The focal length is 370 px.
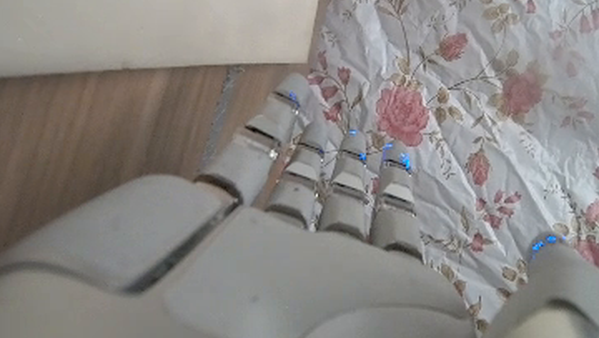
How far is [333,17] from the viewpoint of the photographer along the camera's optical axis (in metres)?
0.52

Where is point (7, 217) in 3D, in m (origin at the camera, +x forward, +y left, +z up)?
(0.141, 0.089, -0.013)

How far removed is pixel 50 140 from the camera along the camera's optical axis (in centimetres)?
14.7

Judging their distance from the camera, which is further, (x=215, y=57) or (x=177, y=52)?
(x=215, y=57)

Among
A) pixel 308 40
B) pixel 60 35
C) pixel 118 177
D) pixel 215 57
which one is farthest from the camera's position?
pixel 308 40

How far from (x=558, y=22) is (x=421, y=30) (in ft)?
0.62

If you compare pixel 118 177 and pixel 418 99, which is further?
pixel 418 99

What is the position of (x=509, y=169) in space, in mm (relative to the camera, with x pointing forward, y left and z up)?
(471, -293, -1)

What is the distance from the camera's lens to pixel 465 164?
0.48 metres

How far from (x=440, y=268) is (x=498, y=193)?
12.6cm

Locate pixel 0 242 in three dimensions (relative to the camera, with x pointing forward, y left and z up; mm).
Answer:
(142, 91, -21)

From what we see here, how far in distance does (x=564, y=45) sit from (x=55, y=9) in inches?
21.75

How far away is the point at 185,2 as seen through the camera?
0.18m

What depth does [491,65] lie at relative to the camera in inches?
18.55

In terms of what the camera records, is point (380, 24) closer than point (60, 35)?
No

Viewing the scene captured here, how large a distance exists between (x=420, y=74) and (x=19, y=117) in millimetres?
458

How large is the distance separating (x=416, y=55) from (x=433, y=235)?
23.5 centimetres

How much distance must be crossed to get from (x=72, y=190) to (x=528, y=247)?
0.51 m

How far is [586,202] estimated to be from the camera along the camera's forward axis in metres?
0.45

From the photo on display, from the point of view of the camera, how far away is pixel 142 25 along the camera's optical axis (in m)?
0.15

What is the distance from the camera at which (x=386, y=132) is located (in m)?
0.50

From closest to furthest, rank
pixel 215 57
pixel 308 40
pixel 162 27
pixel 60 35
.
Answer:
1. pixel 60 35
2. pixel 162 27
3. pixel 215 57
4. pixel 308 40

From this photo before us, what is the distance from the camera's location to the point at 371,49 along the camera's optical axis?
50.8 centimetres
